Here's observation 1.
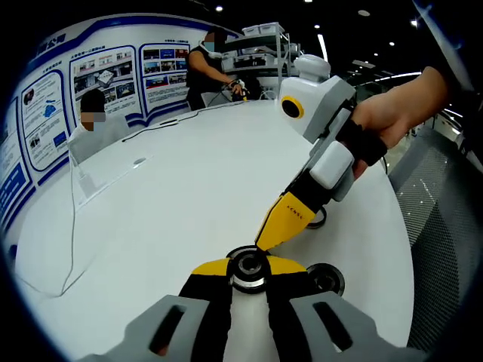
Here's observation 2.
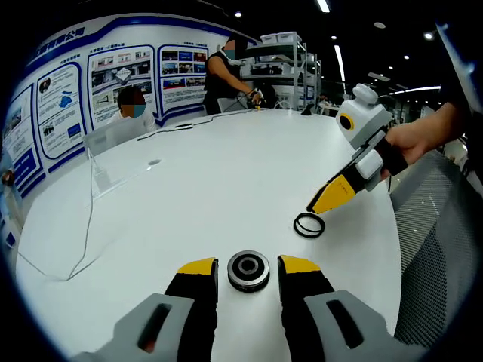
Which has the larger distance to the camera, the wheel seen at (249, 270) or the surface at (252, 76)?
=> the surface at (252, 76)
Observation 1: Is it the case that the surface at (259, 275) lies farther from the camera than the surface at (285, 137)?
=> no
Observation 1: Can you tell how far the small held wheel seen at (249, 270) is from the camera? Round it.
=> 12 cm
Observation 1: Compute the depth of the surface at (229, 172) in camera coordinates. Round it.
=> 29 cm
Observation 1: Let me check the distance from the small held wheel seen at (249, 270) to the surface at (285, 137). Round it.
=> 40 cm
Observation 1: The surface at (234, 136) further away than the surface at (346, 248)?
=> yes
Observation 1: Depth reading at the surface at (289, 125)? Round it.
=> 55 cm
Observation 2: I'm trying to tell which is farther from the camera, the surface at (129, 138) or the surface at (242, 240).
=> the surface at (129, 138)
